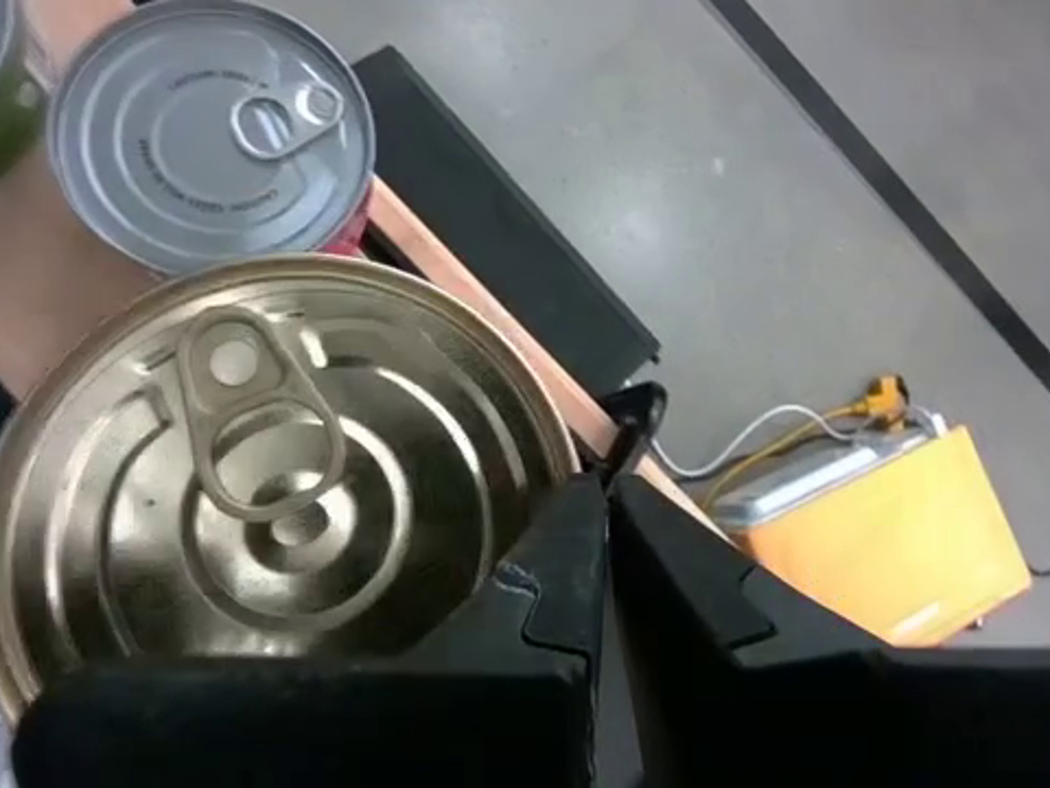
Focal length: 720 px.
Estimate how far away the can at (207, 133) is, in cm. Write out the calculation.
Physical size ≈ 8.3 cm
Edges: (51, 154), (370, 113)
Apparent size = √((370 - 51)² + (154 - 113)²) = 322 px
Depth = focal length · physical size / apparent size = 720 · 8.3 / 322 = 18.6 cm
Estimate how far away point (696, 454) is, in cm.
115.9
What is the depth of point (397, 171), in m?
0.693
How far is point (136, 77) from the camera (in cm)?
19.1
